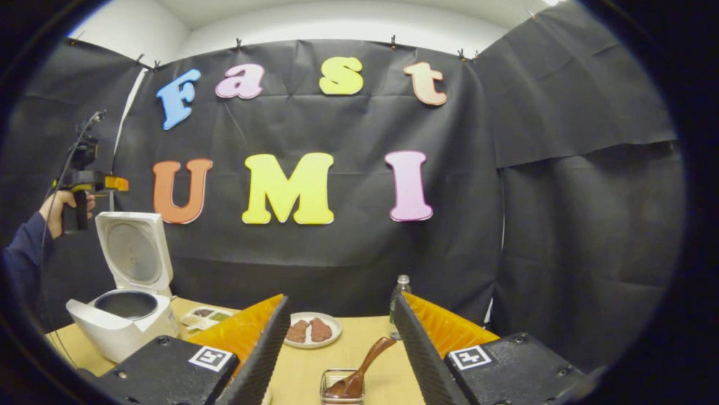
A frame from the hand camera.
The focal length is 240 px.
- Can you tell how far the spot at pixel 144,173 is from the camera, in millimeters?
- around 696 millimeters
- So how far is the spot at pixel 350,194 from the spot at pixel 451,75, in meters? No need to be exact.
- around 0.88 meters
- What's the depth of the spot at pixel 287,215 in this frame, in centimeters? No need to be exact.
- around 84 centimeters
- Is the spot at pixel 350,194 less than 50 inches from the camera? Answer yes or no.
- yes
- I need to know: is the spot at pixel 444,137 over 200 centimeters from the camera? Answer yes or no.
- no
